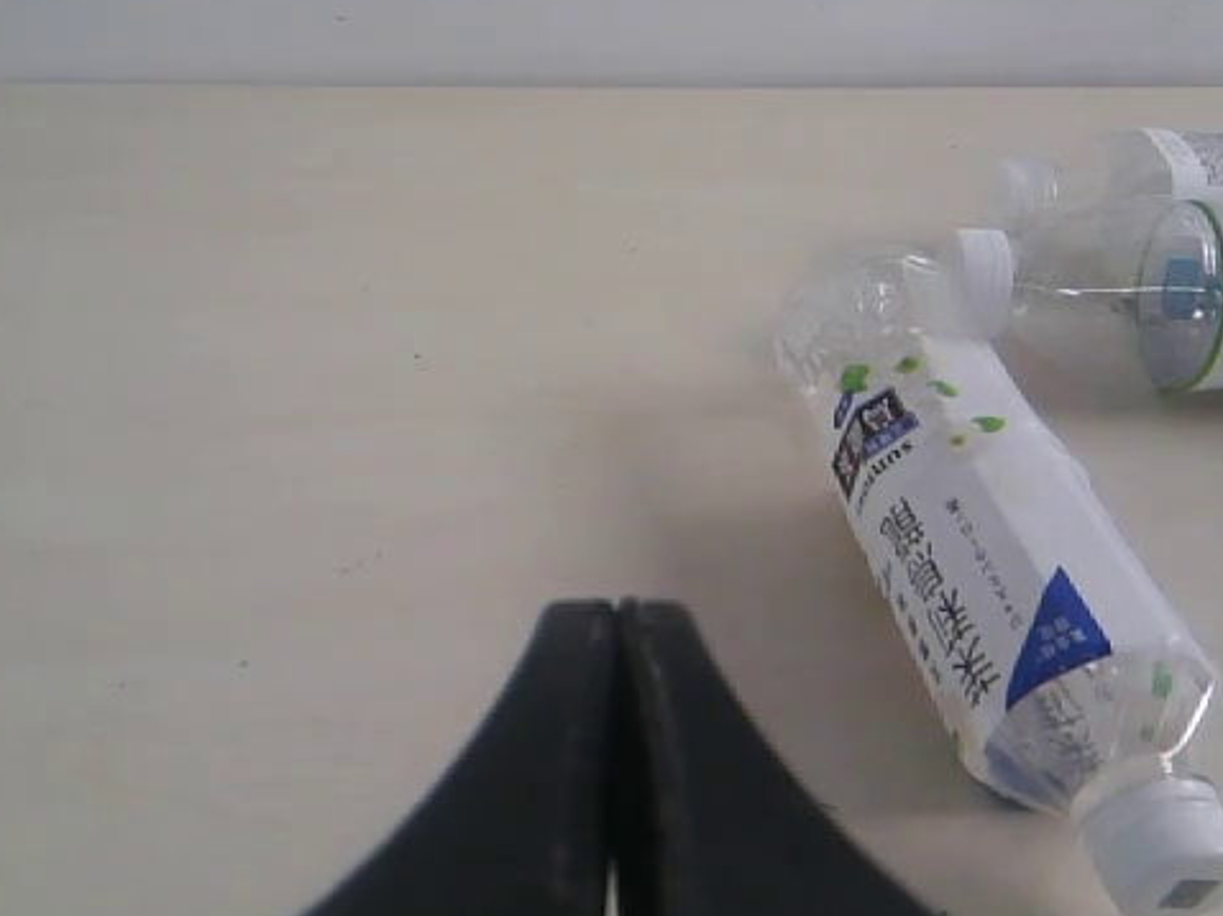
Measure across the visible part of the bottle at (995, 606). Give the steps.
Real size: about 6.2 cm
Edges: (917, 659), (1115, 526)
Size in the image = sqrt((1115 - 917)^2 + (659 - 526)^2) = 239 px
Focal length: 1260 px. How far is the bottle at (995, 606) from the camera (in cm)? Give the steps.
Depth = focal length * real size / size in the image = 1260 * 6.2 / 239 = 32.7 cm
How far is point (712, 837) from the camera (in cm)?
7.7
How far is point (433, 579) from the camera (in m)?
0.371
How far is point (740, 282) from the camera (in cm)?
51.8
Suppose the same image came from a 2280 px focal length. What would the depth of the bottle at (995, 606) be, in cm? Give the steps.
Depth = focal length * real size / size in the image = 2280 * 6.2 / 239 = 59.1 cm
